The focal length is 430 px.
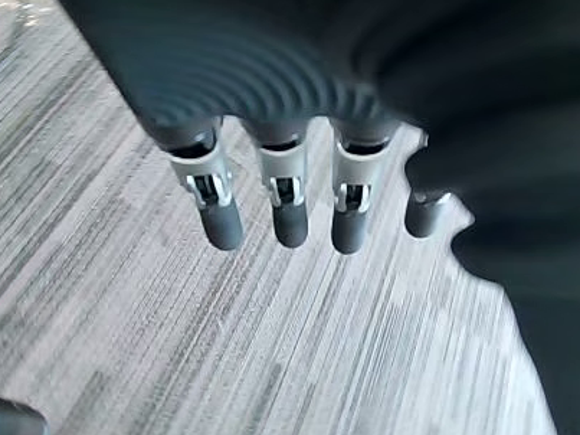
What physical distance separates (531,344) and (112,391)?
0.586 metres

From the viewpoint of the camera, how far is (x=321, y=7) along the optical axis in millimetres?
64

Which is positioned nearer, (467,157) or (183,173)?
(467,157)

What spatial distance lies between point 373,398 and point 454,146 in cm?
75.5

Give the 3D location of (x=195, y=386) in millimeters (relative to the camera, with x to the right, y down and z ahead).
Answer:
(-135, 240, 597)

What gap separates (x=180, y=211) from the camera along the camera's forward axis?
0.691 meters

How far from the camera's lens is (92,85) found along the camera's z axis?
713 mm

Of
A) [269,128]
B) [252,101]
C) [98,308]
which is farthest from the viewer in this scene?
[98,308]

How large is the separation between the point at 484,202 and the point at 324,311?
0.708 meters

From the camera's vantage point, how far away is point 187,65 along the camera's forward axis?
84 mm

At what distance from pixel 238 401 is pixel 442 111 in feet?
2.072

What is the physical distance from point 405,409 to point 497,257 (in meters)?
0.793

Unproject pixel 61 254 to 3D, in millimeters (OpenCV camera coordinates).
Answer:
(-304, 51, 590)

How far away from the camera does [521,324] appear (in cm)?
7.3

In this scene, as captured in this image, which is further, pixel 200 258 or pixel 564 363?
pixel 200 258

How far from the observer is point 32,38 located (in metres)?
0.704

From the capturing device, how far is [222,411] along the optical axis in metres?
0.602

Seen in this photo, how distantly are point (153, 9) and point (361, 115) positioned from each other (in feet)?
0.149

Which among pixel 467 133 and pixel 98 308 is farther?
pixel 98 308

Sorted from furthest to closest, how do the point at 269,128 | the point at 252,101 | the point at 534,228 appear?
the point at 269,128
the point at 252,101
the point at 534,228

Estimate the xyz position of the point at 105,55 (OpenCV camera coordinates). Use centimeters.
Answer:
(-3.4, -2.9, 8.5)

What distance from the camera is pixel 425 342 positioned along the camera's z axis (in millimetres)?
835

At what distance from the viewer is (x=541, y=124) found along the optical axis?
0.182ft
